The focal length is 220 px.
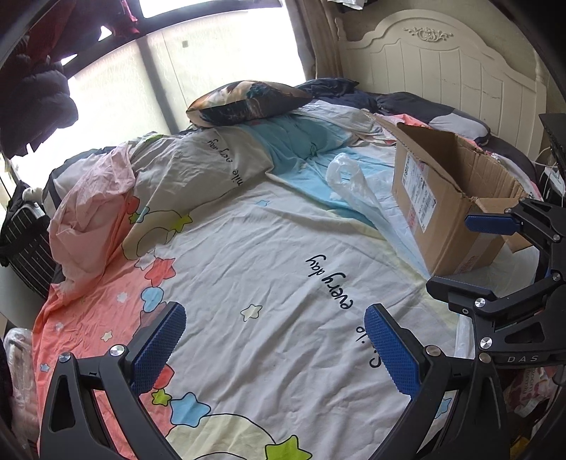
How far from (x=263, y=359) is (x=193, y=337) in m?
0.12

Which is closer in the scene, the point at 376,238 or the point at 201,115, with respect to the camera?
the point at 376,238

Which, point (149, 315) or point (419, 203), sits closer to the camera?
point (419, 203)

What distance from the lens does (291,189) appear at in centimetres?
51.9

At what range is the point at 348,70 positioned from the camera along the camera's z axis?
1.20 meters

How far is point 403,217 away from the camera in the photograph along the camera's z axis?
14.71 inches

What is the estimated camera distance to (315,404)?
0.20 m

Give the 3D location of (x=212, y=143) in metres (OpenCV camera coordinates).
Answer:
(-0.177, -0.282, 0.562)

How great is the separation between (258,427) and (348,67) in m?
1.92

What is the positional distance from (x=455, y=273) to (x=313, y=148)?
0.52m

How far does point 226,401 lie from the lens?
0.741ft

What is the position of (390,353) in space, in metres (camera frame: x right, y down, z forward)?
(0.051, 0.049, 0.078)

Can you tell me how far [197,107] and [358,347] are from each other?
662 millimetres

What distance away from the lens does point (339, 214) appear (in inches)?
16.38

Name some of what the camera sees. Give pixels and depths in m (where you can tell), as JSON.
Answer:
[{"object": "clear plastic bag", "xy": [357, 188]}, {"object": "open cardboard box", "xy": [438, 198], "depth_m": 0.229}, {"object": "white headboard", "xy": [442, 64]}, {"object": "dark pillow", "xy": [247, 103], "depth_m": 0.551}]

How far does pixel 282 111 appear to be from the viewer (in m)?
0.62

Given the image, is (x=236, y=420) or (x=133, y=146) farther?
(x=133, y=146)

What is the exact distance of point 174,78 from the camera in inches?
36.16
